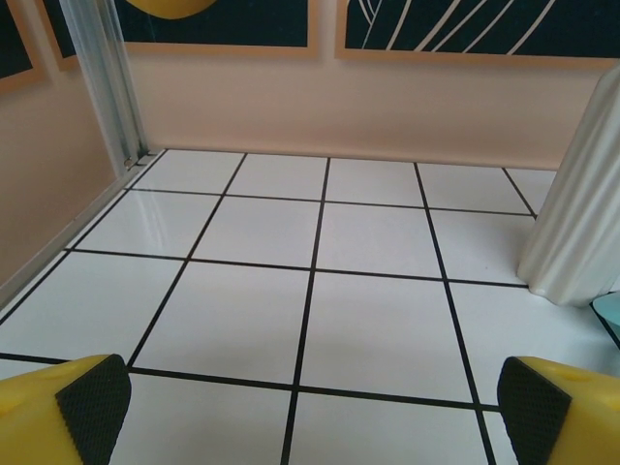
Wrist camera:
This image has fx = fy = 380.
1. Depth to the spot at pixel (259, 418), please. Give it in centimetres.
The depth is 20.0 centimetres.
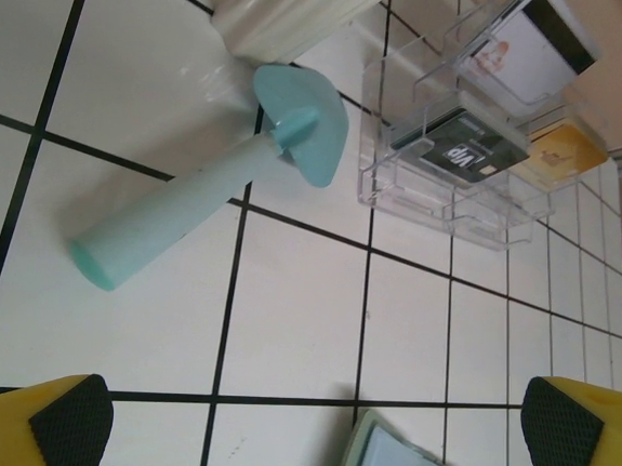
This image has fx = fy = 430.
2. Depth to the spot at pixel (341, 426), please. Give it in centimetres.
The depth is 25.4 centimetres.
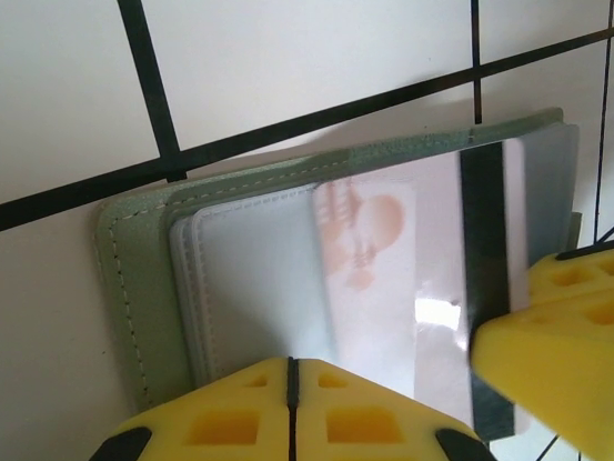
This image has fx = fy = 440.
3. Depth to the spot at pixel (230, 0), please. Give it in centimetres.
The depth is 8.0 centimetres.
